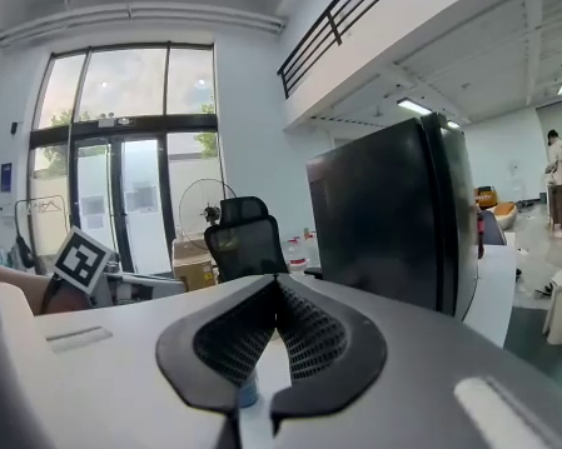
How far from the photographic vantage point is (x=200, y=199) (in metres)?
2.54

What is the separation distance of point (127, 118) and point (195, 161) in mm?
1452

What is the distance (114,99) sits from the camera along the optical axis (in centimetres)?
212.3

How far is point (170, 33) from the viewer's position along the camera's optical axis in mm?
2088

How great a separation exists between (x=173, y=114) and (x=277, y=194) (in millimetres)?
2293

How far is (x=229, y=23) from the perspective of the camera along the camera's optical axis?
2.32 meters

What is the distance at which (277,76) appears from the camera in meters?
3.01

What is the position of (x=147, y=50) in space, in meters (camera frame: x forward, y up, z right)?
(2.164, 3.189, -2.622)

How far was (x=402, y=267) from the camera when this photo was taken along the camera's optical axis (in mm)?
362

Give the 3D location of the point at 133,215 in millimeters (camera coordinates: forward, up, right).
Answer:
(2539, 47, -2318)

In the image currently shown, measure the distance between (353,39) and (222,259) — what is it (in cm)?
251.4

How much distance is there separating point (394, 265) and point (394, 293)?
69 mm

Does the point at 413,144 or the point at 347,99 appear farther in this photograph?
the point at 347,99

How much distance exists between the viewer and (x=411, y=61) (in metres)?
1.55

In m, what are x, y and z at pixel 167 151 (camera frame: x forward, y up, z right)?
(2.631, 1.121, -1.873)

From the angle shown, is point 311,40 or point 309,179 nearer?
point 309,179

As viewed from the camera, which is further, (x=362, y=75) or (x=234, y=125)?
(x=234, y=125)

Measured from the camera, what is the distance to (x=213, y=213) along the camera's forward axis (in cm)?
204.3

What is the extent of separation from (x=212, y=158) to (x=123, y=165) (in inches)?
58.84

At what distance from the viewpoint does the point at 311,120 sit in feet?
11.03

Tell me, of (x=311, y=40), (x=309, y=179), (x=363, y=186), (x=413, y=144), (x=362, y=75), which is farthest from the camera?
(x=311, y=40)

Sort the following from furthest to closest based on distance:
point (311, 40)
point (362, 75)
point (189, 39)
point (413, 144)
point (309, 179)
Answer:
1. point (189, 39)
2. point (311, 40)
3. point (362, 75)
4. point (309, 179)
5. point (413, 144)

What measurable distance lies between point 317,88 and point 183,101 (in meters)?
2.32
